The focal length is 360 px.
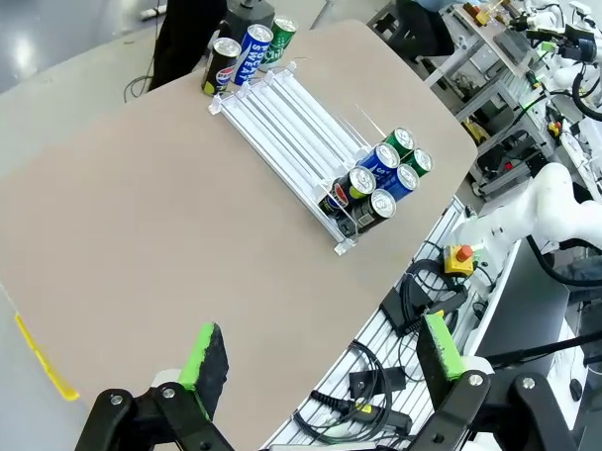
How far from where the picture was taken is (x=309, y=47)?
859mm

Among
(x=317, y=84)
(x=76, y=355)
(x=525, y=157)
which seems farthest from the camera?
(x=525, y=157)

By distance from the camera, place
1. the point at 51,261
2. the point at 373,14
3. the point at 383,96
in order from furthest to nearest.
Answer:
the point at 373,14
the point at 383,96
the point at 51,261

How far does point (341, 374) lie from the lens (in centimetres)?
73.4

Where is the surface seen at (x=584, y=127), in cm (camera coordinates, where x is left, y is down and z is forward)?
(-195.9, -67.7, 184.9)

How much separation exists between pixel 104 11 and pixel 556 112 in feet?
10.123

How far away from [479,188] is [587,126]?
966mm

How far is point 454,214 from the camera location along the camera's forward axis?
1.091 meters

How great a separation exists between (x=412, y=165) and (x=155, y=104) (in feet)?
1.638

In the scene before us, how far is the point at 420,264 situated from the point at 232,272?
0.574 meters

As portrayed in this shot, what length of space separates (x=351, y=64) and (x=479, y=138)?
1.869 metres

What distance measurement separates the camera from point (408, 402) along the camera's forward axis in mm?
770

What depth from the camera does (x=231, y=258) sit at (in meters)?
0.570

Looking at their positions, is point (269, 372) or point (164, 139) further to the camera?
point (164, 139)

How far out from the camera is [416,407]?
30.43 inches

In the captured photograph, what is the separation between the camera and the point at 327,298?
24.40 inches

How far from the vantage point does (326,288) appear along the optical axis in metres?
0.626

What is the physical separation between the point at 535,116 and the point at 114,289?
2.374m

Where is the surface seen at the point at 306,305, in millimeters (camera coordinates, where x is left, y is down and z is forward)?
(-9, 135, 598)

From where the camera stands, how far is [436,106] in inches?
40.40

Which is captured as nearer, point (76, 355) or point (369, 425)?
point (76, 355)

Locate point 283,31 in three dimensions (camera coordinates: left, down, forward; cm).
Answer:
(3.4, -39.2, 65.0)

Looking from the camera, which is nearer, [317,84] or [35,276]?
[35,276]
